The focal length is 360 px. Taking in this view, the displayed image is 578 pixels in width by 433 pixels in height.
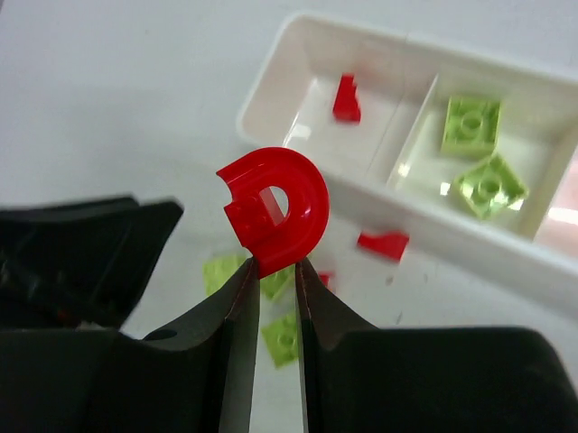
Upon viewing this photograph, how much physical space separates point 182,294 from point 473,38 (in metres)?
0.30

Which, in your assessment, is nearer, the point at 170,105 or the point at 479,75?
the point at 479,75

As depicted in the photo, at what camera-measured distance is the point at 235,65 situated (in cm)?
32.3

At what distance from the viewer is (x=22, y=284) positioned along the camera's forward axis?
0.15m

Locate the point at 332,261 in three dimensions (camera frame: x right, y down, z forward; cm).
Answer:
(3.2, 3.2, 26.9)

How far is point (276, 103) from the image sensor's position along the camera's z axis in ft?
0.87

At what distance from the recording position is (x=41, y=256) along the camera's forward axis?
16.4 cm

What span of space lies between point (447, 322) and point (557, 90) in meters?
0.15

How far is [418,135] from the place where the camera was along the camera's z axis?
0.845ft

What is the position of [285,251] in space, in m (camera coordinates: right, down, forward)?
(-0.002, 0.012, 0.135)

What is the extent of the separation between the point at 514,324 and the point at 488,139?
11.9 cm

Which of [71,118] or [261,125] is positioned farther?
[71,118]

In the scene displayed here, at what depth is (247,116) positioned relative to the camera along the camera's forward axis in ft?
0.80

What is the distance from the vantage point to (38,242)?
6.39 inches

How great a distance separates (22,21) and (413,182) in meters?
0.50

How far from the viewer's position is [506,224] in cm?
23.0

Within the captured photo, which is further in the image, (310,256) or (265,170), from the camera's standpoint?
(310,256)

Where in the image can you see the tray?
(470, 240)
